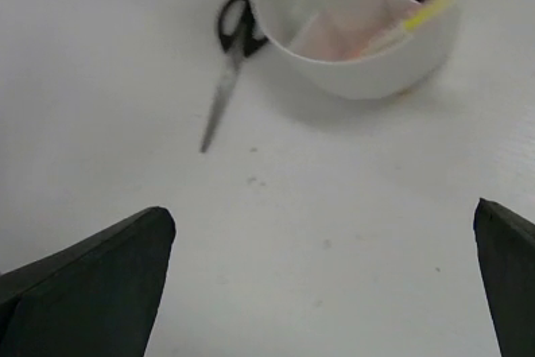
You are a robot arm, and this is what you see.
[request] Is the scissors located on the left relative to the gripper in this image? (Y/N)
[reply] Y
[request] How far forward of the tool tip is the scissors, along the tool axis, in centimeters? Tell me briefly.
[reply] Something like 31.2 cm.
